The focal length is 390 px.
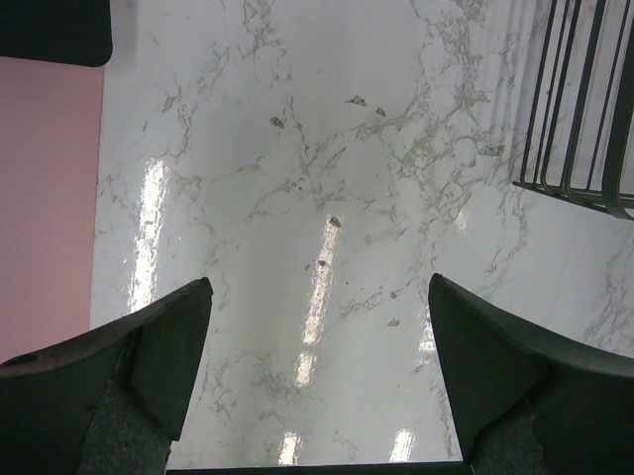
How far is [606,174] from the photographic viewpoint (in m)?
0.222

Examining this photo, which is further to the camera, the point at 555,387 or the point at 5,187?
the point at 5,187

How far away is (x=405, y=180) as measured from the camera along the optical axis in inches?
12.20

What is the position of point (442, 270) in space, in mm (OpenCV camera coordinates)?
(104, 28, 336)

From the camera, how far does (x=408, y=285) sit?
33.0 centimetres

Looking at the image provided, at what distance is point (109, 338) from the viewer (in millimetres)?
88

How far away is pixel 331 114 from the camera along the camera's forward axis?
0.284m

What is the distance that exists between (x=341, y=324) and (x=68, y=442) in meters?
0.262

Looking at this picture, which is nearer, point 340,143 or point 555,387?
point 555,387

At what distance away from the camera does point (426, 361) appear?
0.350 meters

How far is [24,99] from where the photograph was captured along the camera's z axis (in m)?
0.232

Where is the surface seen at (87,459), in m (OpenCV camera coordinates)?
(-0.045, 0.042, 0.073)

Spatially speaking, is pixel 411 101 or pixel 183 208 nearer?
pixel 183 208

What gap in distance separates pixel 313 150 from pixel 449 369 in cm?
19.9

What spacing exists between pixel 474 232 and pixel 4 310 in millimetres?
355

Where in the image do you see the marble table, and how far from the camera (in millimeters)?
(327, 148), 288 millimeters

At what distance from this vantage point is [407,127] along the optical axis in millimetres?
302

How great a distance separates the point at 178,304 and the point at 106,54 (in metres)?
0.171
